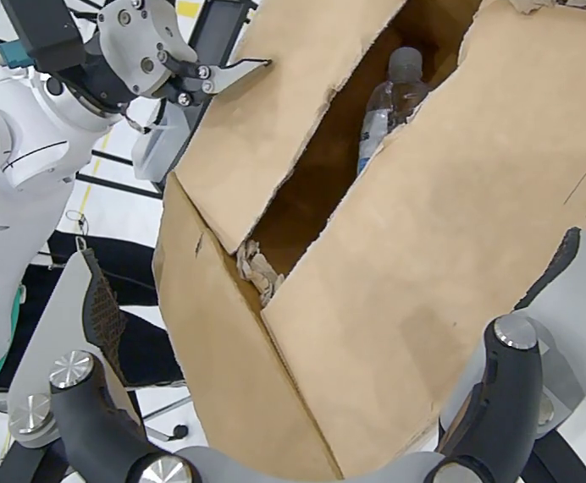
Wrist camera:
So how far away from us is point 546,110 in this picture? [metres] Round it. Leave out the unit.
0.16

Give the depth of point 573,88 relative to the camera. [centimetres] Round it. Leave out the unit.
15

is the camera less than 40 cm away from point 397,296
yes

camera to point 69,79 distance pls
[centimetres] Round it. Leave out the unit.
32

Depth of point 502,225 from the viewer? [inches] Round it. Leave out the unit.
7

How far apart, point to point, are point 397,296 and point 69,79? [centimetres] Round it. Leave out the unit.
30

